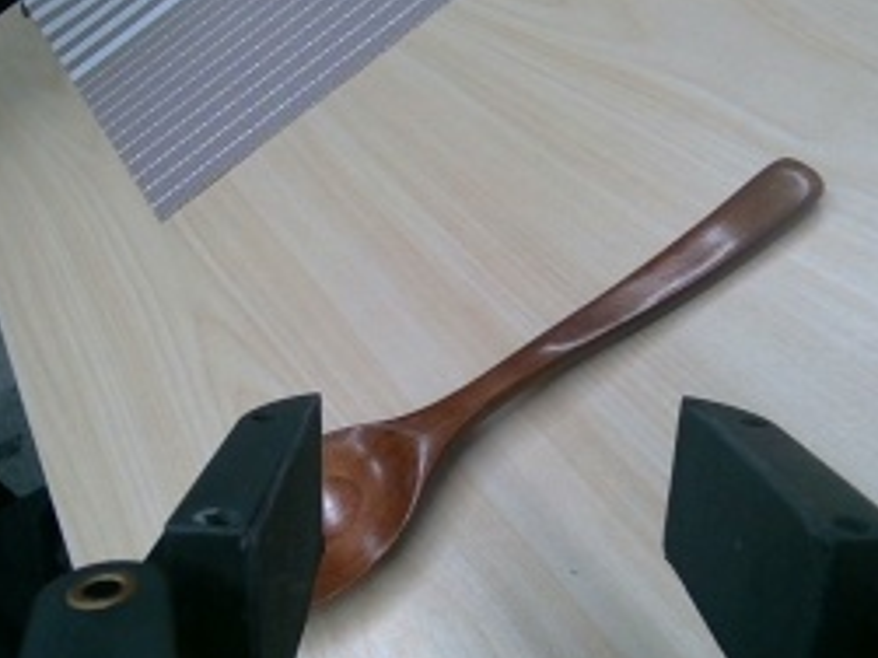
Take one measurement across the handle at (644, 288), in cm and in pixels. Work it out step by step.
Physical span ≈ 11.2 cm
Edges: (434, 434), (814, 172)
Span in pixels = √((814 − 434)² + (434 − 172)²) = 462 px
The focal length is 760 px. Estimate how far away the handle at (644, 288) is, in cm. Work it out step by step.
Distance from the camera = focal length × physical span ÷ span in pixels = 760 × 11.2 ÷ 462 = 18.4 cm
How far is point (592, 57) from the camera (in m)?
0.245
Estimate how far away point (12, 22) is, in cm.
46.5
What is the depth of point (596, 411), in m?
0.181
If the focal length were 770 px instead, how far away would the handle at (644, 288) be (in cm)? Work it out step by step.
Distance from the camera = focal length × physical span ÷ span in pixels = 770 × 11.2 ÷ 462 = 18.7 cm
